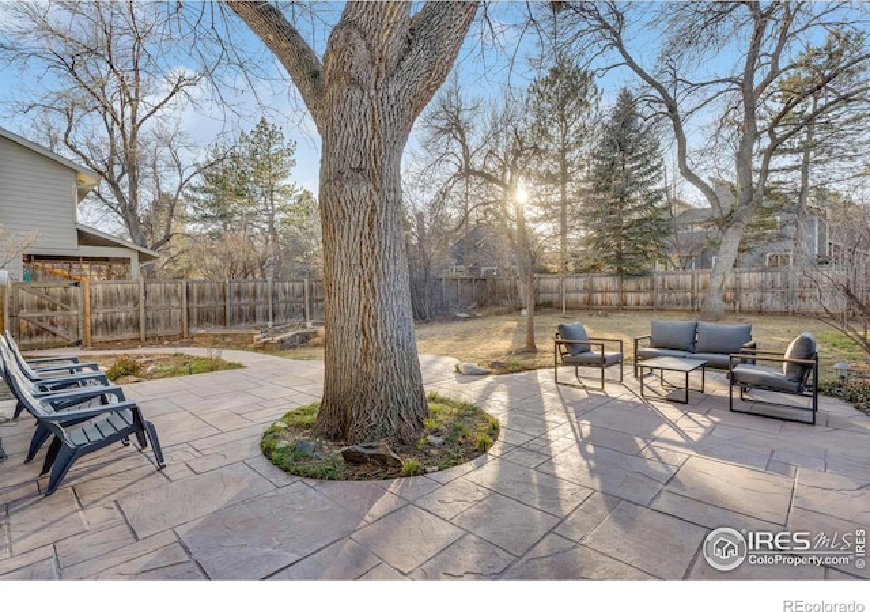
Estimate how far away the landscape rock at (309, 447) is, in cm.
313.3
